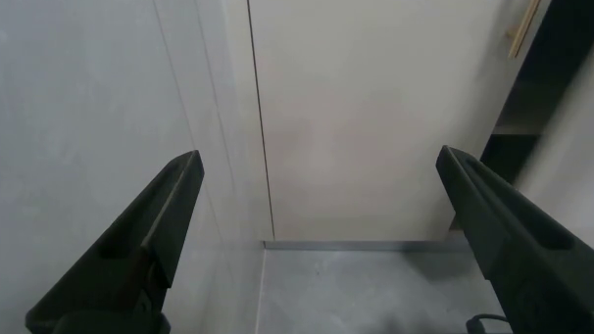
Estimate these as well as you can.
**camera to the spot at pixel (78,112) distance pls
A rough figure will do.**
About 17 cm

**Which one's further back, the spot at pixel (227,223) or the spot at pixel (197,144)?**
The spot at pixel (227,223)

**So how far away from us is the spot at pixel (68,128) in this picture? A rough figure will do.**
About 16 cm

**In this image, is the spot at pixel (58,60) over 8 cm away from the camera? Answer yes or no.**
Yes

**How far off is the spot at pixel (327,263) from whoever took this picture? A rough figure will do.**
About 81 cm

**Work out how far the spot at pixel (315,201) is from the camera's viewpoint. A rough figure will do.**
About 71 cm

